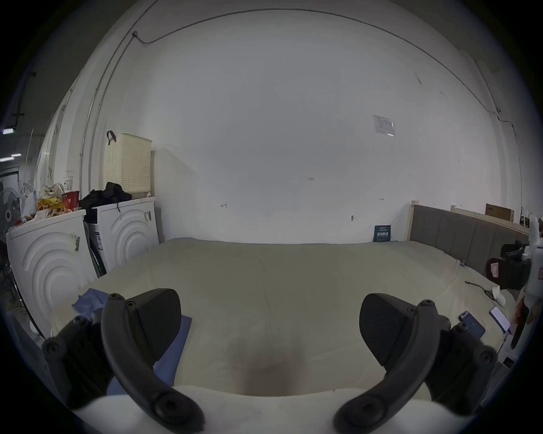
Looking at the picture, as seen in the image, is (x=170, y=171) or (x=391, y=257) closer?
(x=391, y=257)

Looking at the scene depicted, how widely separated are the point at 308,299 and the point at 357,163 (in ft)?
3.36

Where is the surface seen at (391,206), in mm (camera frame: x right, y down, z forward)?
(989, -92, 1091)

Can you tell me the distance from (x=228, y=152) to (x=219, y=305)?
39.83 inches

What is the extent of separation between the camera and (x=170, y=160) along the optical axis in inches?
44.33

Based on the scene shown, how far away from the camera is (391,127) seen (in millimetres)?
969

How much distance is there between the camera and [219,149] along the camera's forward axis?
1093 millimetres

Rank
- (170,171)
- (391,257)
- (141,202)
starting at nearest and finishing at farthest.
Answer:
(391,257)
(141,202)
(170,171)

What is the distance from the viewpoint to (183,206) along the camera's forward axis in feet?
3.90

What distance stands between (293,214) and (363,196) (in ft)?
1.86

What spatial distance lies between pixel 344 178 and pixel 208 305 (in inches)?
44.70

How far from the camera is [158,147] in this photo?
3.641 ft

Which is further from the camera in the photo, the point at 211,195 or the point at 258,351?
the point at 211,195

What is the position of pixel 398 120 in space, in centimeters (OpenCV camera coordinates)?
(111.6, -86.1, 94.5)

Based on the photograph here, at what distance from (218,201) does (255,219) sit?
0.31m

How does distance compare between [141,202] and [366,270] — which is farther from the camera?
[141,202]

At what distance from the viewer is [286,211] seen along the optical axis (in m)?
1.14

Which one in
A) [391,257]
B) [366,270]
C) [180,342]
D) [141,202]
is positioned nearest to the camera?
[180,342]

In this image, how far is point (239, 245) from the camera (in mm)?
1067

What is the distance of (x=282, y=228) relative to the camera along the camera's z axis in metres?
1.17

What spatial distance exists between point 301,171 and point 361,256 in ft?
2.26

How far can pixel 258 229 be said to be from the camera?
117.9cm

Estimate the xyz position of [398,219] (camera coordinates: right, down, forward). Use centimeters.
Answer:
(109.4, 1.4, 110.1)
